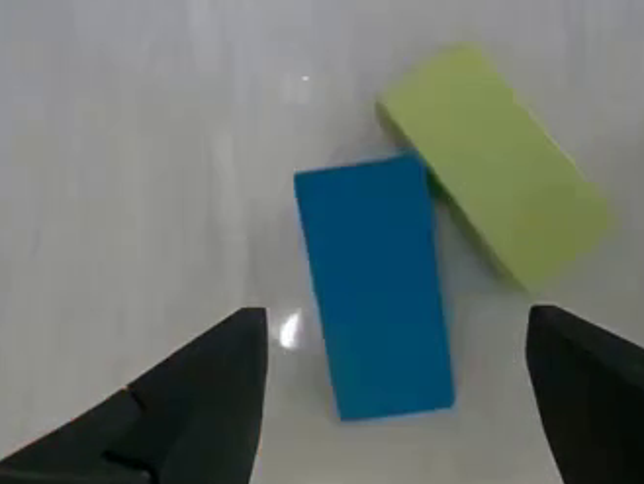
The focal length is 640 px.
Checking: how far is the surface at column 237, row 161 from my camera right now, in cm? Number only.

17.8

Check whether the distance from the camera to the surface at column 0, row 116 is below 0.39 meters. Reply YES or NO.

YES

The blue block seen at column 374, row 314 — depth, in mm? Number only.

148

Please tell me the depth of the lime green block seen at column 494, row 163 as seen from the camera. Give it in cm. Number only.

15.1

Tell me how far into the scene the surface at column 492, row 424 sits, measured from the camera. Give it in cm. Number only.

15.9

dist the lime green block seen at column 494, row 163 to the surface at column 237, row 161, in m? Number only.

0.070

